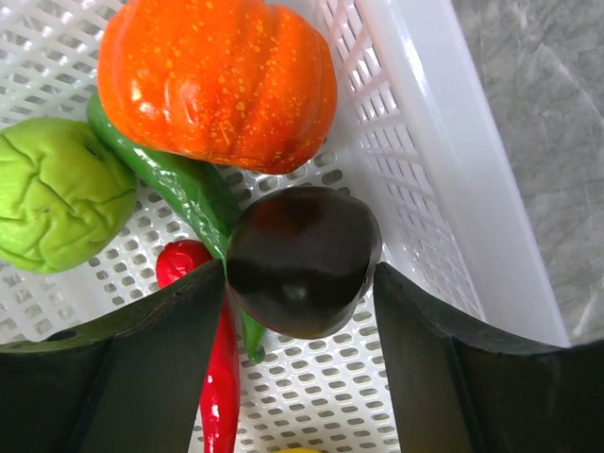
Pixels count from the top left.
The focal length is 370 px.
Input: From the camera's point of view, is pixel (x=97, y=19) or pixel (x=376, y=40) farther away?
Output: pixel (x=97, y=19)
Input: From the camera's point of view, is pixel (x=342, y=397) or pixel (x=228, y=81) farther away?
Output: pixel (x=342, y=397)
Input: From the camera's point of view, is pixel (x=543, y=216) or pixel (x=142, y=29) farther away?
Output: pixel (x=543, y=216)
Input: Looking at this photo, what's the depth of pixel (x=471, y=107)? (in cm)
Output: 7.1
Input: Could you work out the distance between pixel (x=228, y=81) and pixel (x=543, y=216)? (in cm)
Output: 15.3
